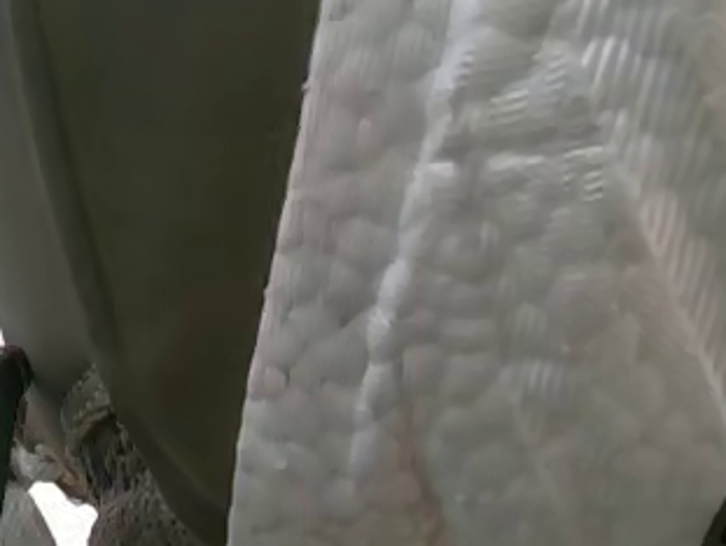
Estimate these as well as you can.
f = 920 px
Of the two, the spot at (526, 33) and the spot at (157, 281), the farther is the spot at (157, 281).
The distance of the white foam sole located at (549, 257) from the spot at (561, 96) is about 1.1 centimetres.
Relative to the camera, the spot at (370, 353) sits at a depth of 6.3 centimetres.
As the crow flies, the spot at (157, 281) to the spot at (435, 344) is 3.6 centimetres.
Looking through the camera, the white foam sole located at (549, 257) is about 6.4 centimetres away.
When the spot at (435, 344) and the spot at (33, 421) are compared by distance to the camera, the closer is the spot at (435, 344).
